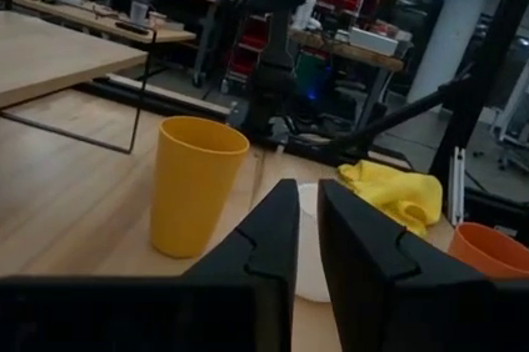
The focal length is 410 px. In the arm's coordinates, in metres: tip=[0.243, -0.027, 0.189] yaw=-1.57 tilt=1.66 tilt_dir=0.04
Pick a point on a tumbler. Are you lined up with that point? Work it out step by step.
Tumbler: pixel (195, 184)
Going straight down, the gripper lands: below the image
Gap right in the image ≈ -0.050 m
Gap up in the image ≈ 0.236 m
Image right, in the arm's axes = (cos(yaw), sin(yaw)) = (cos(-1.57), sin(-1.57)) = (0.001, -1.000)
Image up, in the arm's axes = (-sin(yaw), cos(yaw)) = (1.000, 0.001)
Move = gap right * image right + gap up * image up = -0.050 * (0.001, -1.000) + 0.236 * (1.000, 0.001) = (0.236, 0.050) m
Target = tip + move = (0.243, -0.027) + (0.236, 0.050) = (0.479, 0.023) m
Length of the move = sqrt(0.236^2 + 0.050^2) = 0.241 m
Lined up (within 0.02 m)? 0.241 >= 0.02, so no
